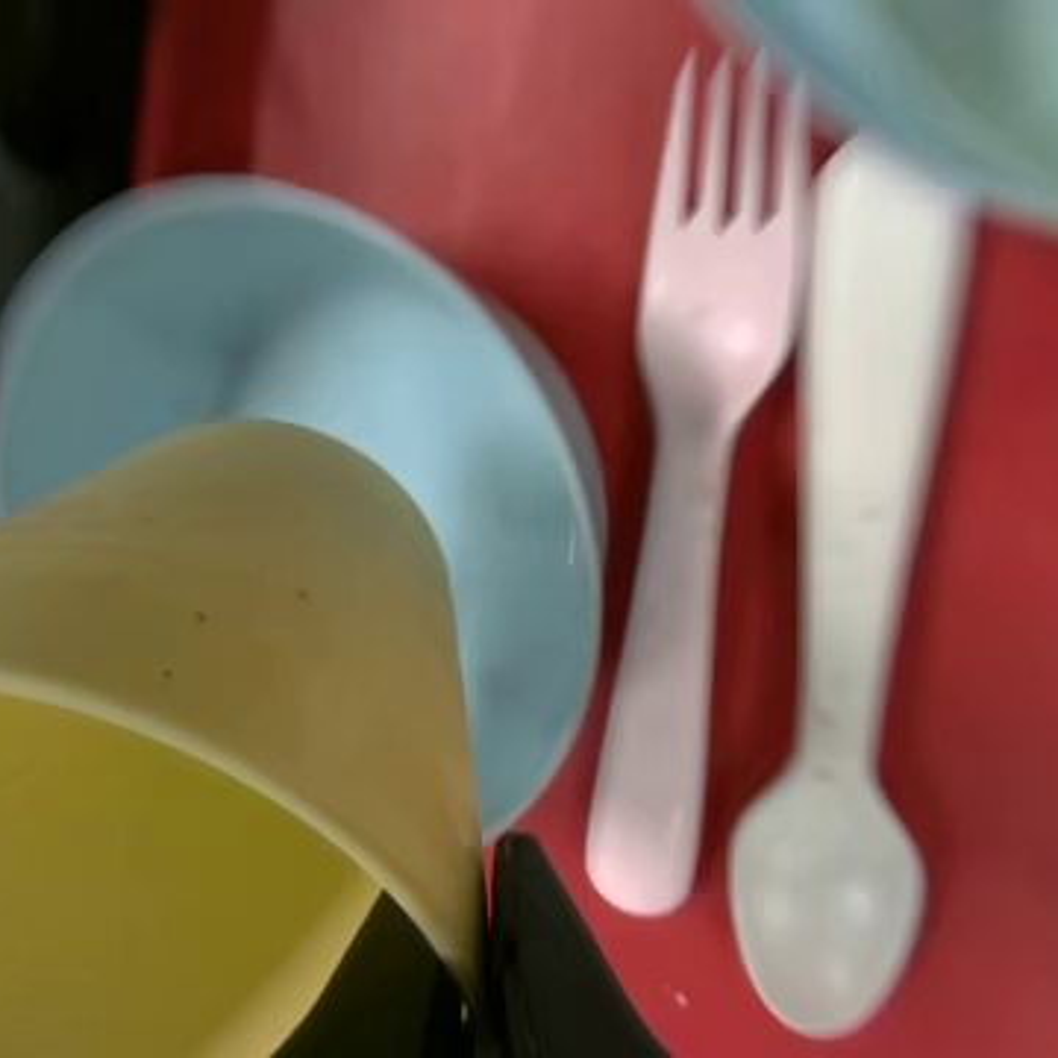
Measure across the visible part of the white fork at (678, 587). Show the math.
Physical size: about 15.9 cm
Endpoints: (632, 912), (753, 66)
Size in the image = sqrt((753 - 632)^2 + (912 - 66)^2) = 855 px
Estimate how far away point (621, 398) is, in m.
0.172
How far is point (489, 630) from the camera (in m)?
0.193
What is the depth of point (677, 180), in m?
0.153
